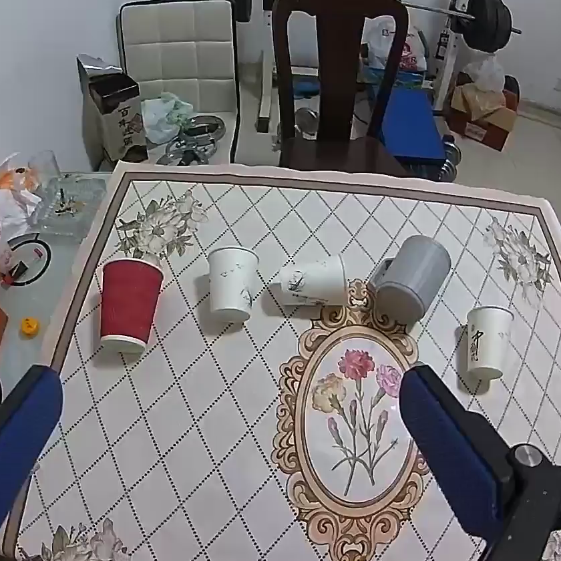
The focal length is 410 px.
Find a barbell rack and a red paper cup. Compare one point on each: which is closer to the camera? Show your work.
Barbell rack: at (461, 1), depth: about 161.3 cm
Red paper cup: at (129, 304), depth: about 52.8 cm
Compare the depths: 52.8 < 161.3
Closer: red paper cup
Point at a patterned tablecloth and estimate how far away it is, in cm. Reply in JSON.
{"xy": [198, 463], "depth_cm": 45.0}
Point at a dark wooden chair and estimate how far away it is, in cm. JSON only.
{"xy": [331, 76], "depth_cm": 120.5}
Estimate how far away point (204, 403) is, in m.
0.500
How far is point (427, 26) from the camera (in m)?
2.030
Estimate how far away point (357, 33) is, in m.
1.115
